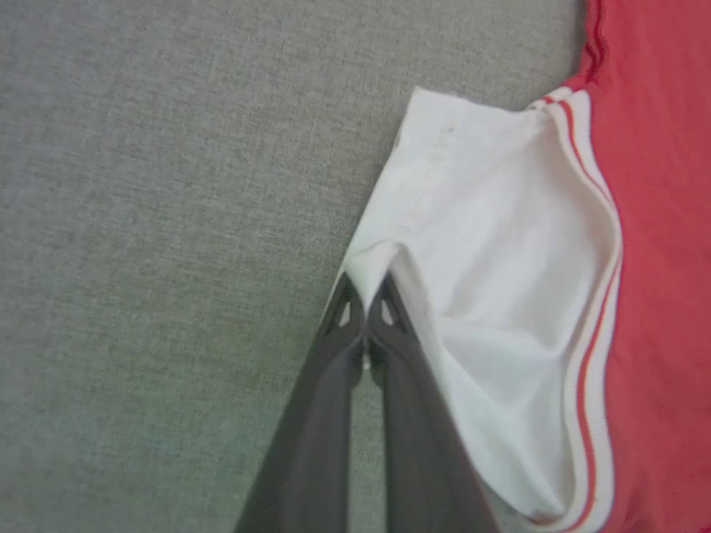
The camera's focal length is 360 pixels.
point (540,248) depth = 12cm.
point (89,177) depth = 10cm.
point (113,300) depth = 10cm.
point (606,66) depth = 14cm.
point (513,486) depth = 12cm.
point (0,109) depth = 10cm.
